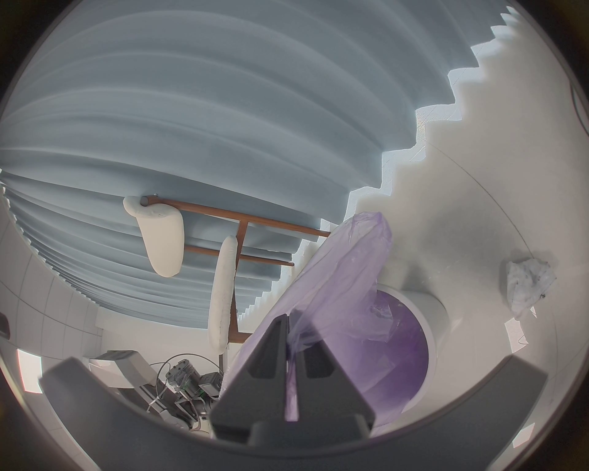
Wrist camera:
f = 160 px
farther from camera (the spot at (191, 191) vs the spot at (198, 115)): The spot at (191, 191).
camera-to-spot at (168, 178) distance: 15.9 in.
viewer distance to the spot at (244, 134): 14.1 in.
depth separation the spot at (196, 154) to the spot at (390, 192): 4.1 in.
